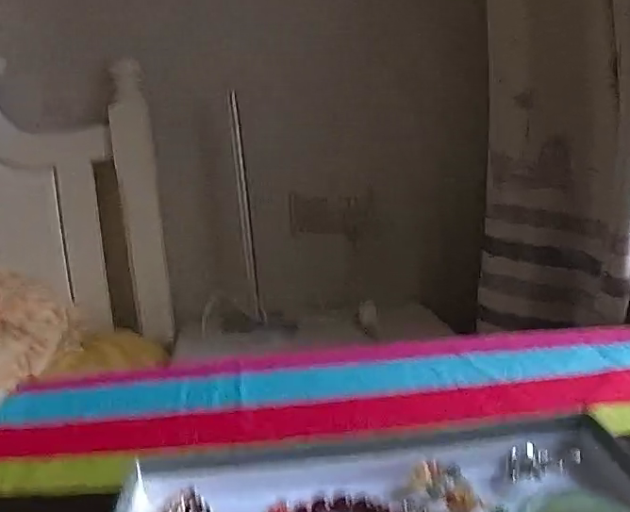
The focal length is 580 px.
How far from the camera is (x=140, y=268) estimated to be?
44.35 inches

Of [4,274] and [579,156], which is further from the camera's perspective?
[4,274]

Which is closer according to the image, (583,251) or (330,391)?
(330,391)

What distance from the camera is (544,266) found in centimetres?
92.0

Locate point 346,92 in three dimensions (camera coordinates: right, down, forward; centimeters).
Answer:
(6.9, -33.4, 115.4)

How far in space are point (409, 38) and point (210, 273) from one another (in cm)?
64.5

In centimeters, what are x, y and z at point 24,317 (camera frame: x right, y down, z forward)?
(-52.9, 9.4, 97.4)

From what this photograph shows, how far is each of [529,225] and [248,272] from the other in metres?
0.549

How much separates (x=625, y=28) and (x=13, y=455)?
853mm

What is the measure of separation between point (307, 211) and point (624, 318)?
25.60 inches

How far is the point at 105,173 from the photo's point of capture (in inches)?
43.42

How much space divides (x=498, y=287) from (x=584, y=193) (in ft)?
0.739

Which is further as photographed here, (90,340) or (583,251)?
(90,340)

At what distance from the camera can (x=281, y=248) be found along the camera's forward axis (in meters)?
1.187

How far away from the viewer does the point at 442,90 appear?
3.862ft

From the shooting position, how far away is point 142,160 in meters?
1.093

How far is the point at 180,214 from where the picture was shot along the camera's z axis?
1.143 m

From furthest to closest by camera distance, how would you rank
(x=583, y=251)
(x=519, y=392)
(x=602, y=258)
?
1. (x=583, y=251)
2. (x=602, y=258)
3. (x=519, y=392)

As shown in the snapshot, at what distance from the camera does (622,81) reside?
2.289ft

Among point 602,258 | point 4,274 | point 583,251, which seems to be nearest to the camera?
point 602,258

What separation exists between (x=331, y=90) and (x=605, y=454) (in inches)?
37.77

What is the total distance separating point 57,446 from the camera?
0.392 meters

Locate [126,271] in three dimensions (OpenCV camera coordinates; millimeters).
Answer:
(-377, 22, 1137)
